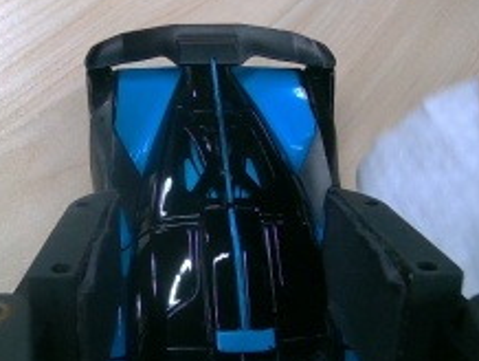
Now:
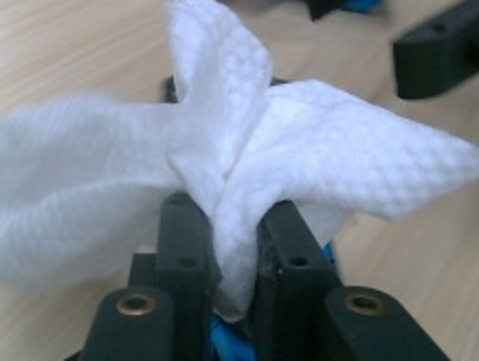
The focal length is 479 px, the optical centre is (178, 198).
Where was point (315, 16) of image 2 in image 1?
moved
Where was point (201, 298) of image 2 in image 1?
on the gripper
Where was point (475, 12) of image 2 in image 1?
moved
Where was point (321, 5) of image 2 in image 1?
moved
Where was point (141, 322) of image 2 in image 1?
on the gripper
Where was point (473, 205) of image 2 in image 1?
out of view
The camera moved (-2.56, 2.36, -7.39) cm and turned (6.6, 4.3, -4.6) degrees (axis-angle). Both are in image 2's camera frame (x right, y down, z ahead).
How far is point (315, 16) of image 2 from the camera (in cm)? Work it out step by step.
In image 1: it moved, so can't triangulate
Estimated depth ≈ 18.3 cm
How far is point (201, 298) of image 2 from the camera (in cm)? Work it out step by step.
In image 1: it moves with the camera, so can't triangulate
Estimated depth ≈ 7.4 cm
